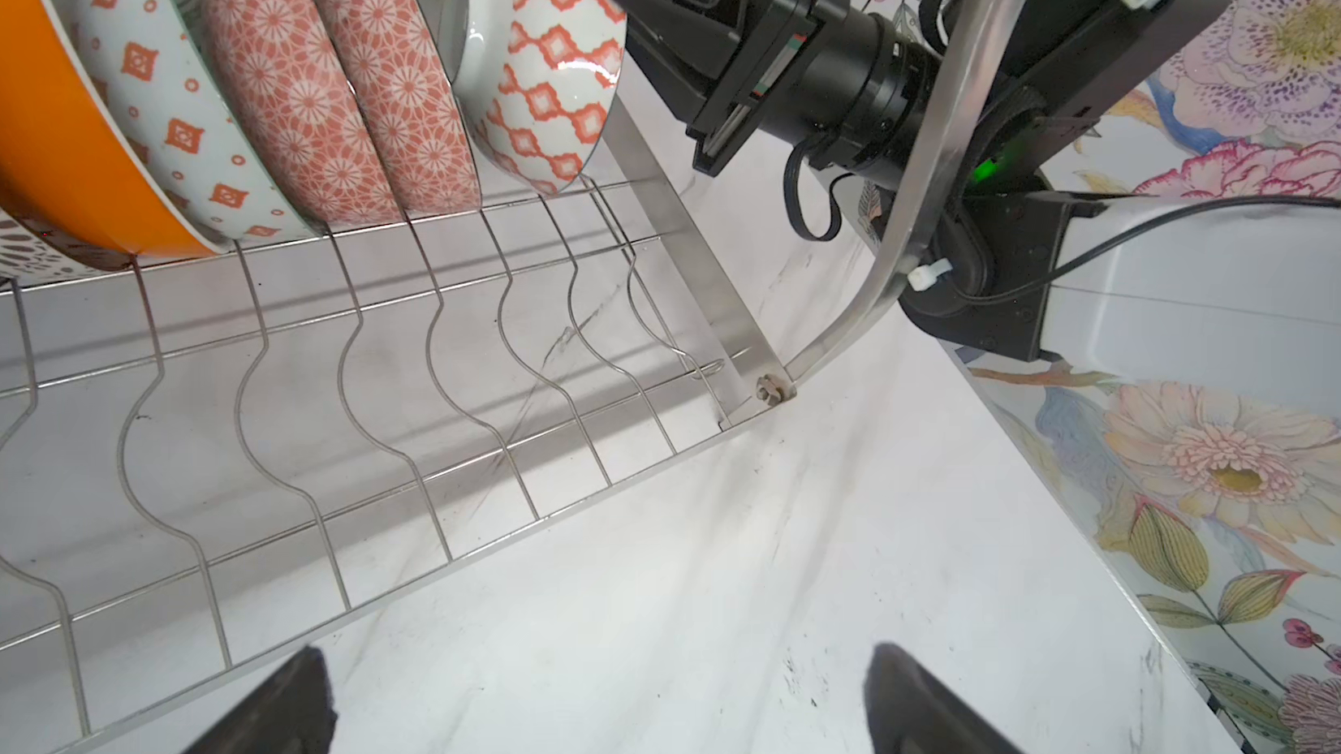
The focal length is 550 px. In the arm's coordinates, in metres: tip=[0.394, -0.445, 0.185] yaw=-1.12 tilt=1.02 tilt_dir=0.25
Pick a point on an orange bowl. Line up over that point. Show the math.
Orange bowl: pixel (0, 92)
Spot straight below the gripper: (470, 696)
Error right in the picture ≈ -0.162 m
Error up in the picture ≈ 0.136 m
Picture right, in the arm's axes = (cos(yaw), sin(yaw)) = (cos(-1.12), sin(-1.12)) = (0.436, -0.900)
Picture up, in the arm's axes = (-sin(yaw), cos(yaw)) = (0.900, 0.436)
Move = error right · picture right + error up · picture up = -0.162 · (0.436, -0.900) + 0.136 · (0.900, 0.436) = (0.052, 0.205) m
Target = tip + move = (0.394, -0.445) + (0.052, 0.205) = (0.446, -0.240) m
Distance to move = √(0.052² + 0.205²) = 0.211 m
Lined up before the move (within 0.02 m)? 0.211 ≥ 0.02, so no
